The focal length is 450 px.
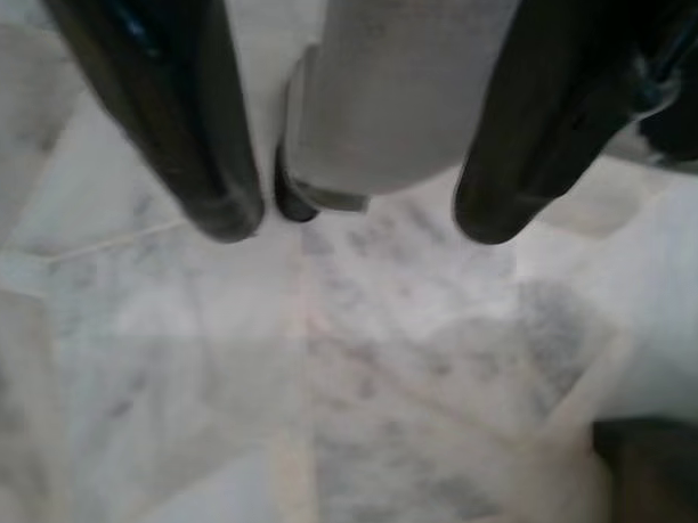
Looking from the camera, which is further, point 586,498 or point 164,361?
point 586,498

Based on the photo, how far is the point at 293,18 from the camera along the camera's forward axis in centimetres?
58.0

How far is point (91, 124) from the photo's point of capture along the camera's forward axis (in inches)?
21.98

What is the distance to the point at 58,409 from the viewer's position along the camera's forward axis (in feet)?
1.88

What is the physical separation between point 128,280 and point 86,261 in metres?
0.06

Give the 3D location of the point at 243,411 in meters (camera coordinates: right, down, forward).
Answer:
(-0.141, 0.202, 0.608)

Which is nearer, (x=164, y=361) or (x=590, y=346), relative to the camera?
(x=164, y=361)

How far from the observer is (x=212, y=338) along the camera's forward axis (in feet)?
1.96

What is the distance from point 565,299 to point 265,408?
466 millimetres

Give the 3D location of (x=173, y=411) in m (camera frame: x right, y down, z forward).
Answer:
(-0.229, 0.197, 0.595)

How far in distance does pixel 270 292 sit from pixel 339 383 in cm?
15.8

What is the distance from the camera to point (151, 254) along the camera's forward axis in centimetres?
58.1

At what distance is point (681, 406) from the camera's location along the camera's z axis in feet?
2.55

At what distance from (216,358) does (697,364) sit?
0.80 m

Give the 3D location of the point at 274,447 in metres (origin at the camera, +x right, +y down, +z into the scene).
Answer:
(-0.101, 0.253, 0.617)

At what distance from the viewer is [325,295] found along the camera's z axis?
616mm

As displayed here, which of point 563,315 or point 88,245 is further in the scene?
point 563,315

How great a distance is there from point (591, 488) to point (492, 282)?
427mm

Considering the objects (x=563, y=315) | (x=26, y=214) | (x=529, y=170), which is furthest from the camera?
(x=563, y=315)

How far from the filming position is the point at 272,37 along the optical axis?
579mm

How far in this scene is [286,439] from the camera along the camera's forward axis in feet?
2.03

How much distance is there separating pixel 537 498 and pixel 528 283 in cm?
36.1

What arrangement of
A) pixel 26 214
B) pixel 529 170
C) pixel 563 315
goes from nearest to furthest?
pixel 529 170 → pixel 26 214 → pixel 563 315
